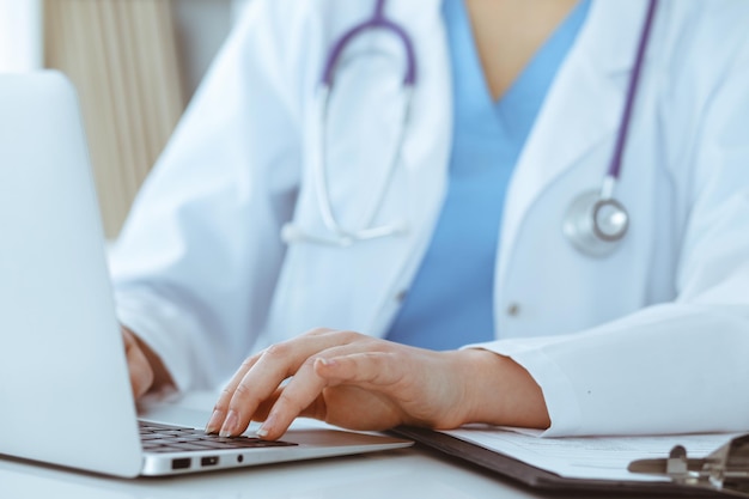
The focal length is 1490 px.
1. Is the stethoscope chest piece's width under 2 cm? Return a boolean.
False
2. How far do you reckon the laptop keyboard at [195, 439] is from the stethoscope chest piece at [596, 224] (centimeters)?
47.1 cm
3. Which of the white paper sheet and the stethoscope chest piece is at the front, depth-wise?
The white paper sheet
